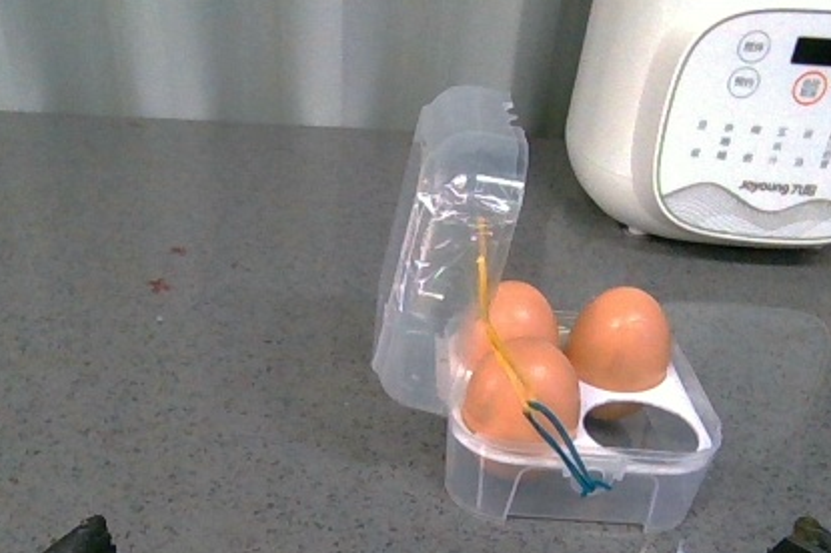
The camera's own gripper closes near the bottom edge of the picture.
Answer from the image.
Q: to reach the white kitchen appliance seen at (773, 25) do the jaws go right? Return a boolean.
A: True
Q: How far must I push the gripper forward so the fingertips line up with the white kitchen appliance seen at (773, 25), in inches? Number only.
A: 15.2
